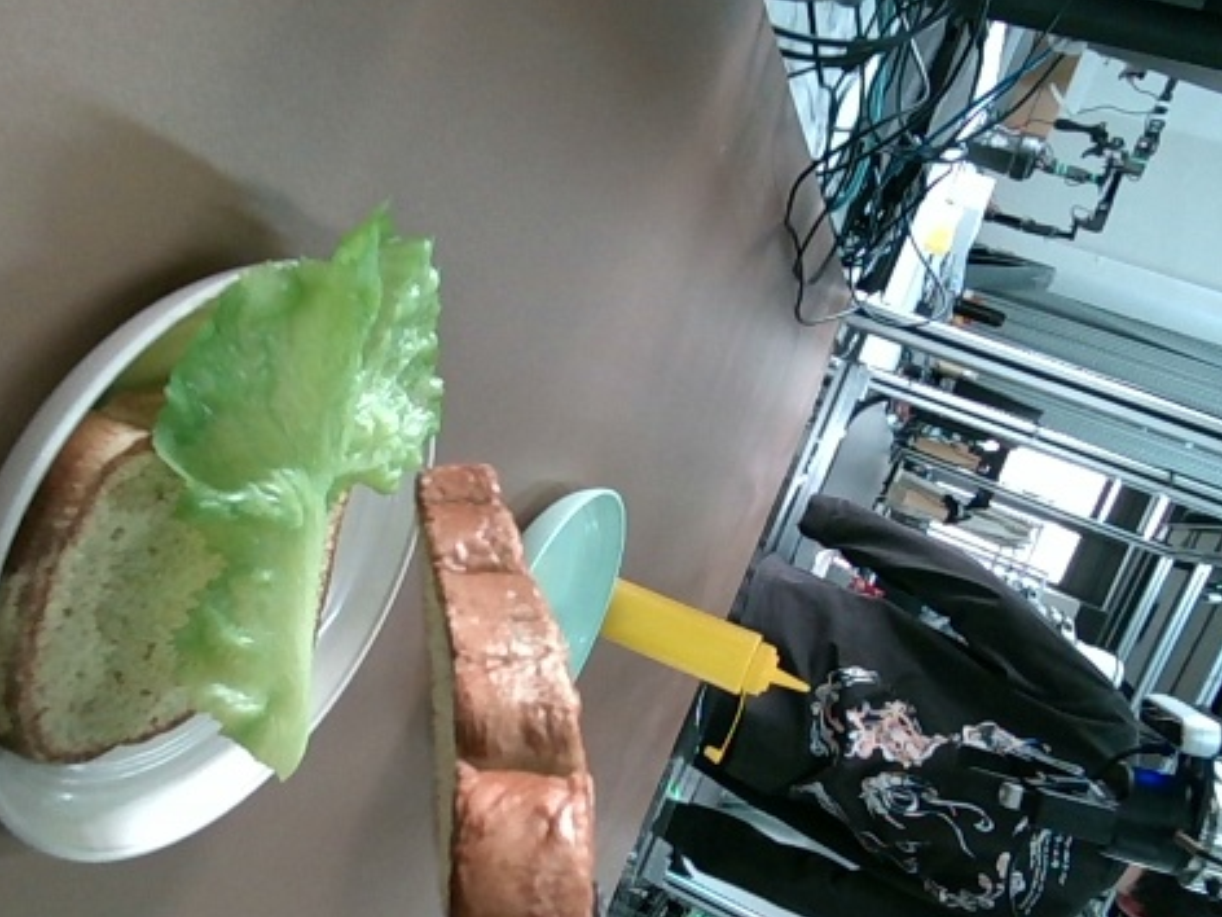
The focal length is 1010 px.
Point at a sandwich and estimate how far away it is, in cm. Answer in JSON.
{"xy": [161, 586], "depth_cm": 28.5}
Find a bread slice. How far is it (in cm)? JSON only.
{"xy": [513, 778], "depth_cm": 12.6}
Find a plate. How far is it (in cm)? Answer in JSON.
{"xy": [115, 806], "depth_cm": 31.9}
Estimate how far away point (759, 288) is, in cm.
91.3
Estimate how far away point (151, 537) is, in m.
0.271
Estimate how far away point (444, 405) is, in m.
0.450
